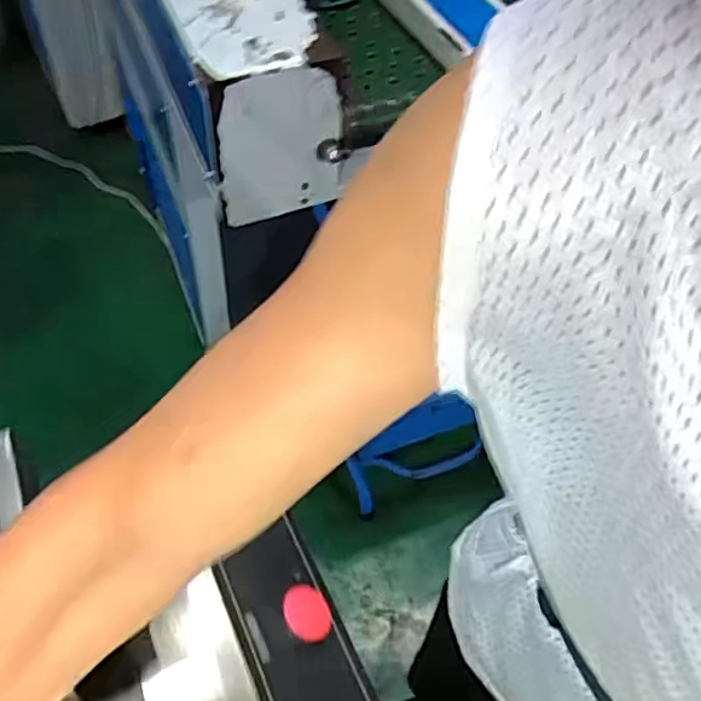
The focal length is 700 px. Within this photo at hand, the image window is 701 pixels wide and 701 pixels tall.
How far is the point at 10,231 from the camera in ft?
6.838

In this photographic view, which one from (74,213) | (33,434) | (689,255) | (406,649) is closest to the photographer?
(689,255)

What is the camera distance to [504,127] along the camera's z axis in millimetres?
198

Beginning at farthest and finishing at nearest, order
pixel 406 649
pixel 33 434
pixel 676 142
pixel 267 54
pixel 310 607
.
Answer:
pixel 33 434 > pixel 406 649 > pixel 267 54 > pixel 310 607 > pixel 676 142

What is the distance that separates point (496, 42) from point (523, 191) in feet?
0.160

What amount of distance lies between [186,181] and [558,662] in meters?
0.855

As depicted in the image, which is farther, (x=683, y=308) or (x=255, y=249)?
(x=255, y=249)

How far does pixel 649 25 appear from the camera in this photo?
0.185m

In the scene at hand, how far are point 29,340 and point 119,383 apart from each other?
36.0 centimetres

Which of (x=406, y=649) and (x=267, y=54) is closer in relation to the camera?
(x=267, y=54)

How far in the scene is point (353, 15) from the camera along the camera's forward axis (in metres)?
0.895

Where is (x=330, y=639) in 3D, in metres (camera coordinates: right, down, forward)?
(-0.018, 0.228, 0.582)

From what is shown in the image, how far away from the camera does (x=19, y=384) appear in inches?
93.53

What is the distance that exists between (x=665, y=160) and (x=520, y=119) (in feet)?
0.126

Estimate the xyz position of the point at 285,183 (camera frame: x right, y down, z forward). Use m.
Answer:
(-0.076, -0.197, 0.798)

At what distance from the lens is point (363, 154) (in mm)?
829

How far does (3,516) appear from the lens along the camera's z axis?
20.50 inches

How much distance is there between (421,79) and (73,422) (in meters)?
2.102

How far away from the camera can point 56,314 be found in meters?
2.274

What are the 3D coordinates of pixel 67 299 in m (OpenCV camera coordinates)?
(-0.954, -0.172, 2.248)

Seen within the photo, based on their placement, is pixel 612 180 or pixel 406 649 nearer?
pixel 612 180

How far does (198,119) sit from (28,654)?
0.659 metres

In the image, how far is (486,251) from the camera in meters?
0.211
